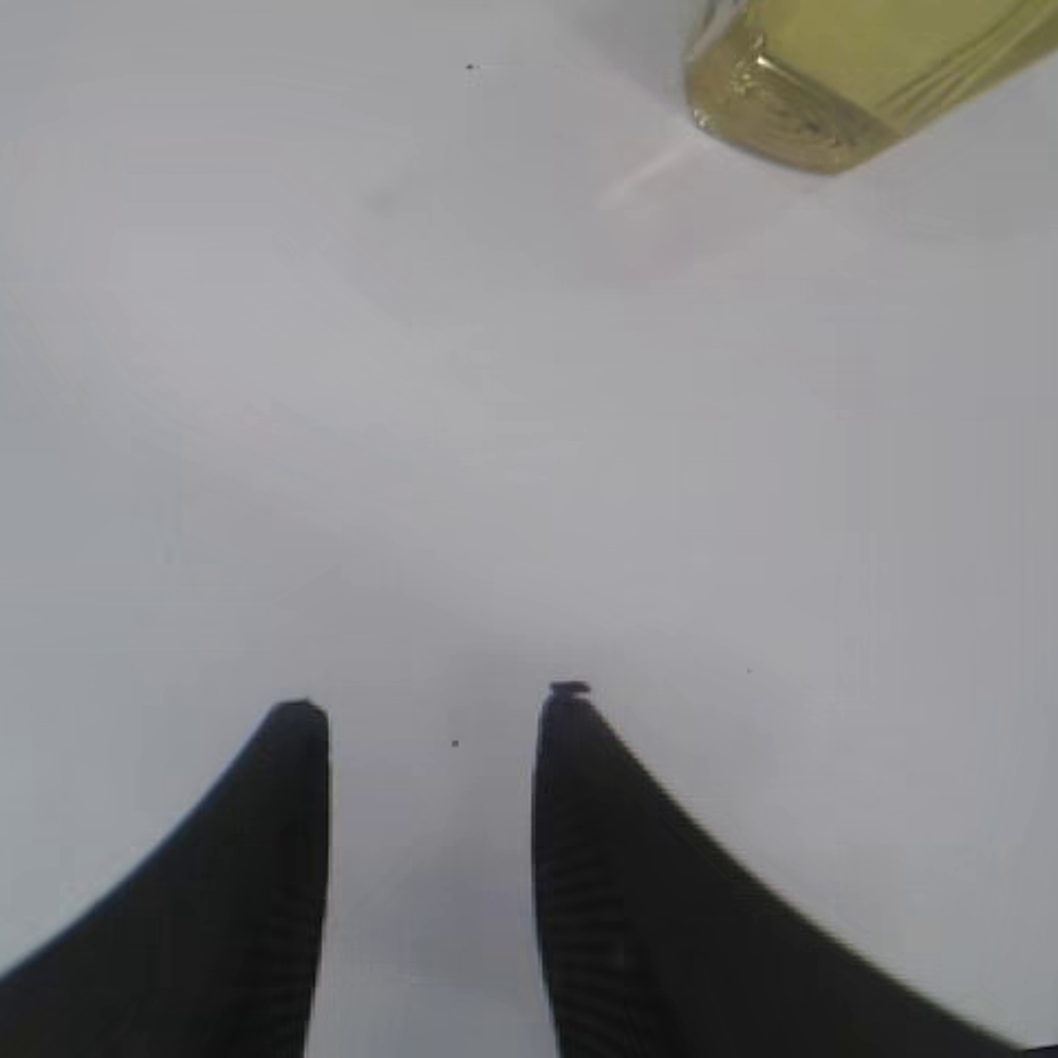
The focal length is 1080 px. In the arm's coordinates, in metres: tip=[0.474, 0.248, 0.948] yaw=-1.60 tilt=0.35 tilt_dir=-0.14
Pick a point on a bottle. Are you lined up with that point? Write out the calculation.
Bottle: pixel (854, 76)
Going straight down, the gripper lands at: (395, 591)
Error right in the picture: about 0.106 m
Error up in the picture: about 0.128 m
Picture right, in the arm's axes = (cos(yaw), sin(yaw)) = (cos(-1.60), sin(-1.60)) = (-0.029, -1.000)
Picture up, in the arm's axes = (-sin(yaw), cos(yaw)) = (1.000, -0.029)
Move = error right * picture right + error up * picture up = 0.106 * (-0.029, -1.000) + 0.128 * (1.000, -0.029) = (0.125, -0.110) m
Goal = tip + move = (0.474, 0.248) + (0.125, -0.110) = (0.599, 0.138) m
Length of the move = sqrt(0.125^2 + (-0.110)^2) = 0.167 m
Lined up (within 0.02 m)? 0.167 >= 0.02, so no
